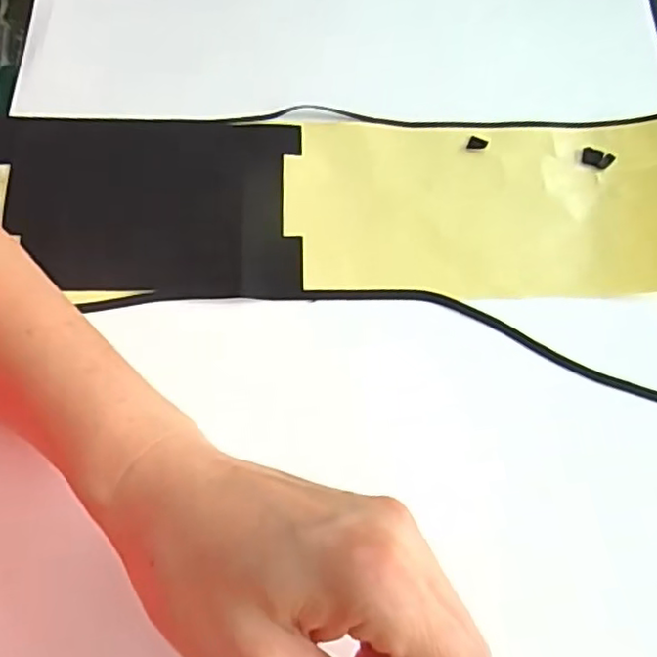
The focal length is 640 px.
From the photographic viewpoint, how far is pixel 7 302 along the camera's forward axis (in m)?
0.246

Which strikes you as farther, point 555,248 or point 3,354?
point 555,248

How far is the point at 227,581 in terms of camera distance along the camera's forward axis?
180 millimetres

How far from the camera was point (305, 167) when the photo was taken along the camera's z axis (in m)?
0.346

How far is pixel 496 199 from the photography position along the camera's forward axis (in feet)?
1.123

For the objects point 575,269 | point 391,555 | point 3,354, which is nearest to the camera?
point 391,555

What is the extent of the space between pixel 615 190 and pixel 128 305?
265 millimetres

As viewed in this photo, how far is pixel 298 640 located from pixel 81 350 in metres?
0.127

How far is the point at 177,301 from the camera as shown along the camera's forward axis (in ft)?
1.020

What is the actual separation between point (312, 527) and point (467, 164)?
23.7 centimetres

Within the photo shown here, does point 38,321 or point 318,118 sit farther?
point 318,118

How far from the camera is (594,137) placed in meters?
0.364

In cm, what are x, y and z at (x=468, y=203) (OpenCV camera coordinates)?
(7.4, -6.6, 34.0)

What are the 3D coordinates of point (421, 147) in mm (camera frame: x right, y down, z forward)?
(51, -100, 355)

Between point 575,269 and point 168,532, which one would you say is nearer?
point 168,532

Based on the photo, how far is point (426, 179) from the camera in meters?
0.345

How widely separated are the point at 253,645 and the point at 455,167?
0.262 m

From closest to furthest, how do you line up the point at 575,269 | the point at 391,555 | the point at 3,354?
1. the point at 391,555
2. the point at 3,354
3. the point at 575,269

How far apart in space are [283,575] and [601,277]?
0.236 m

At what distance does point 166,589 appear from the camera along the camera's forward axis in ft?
0.617

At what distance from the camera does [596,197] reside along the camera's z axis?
35.1 centimetres

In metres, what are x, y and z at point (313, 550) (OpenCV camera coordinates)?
(-0.004, 0.062, 0.180)

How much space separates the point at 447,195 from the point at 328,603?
0.757ft
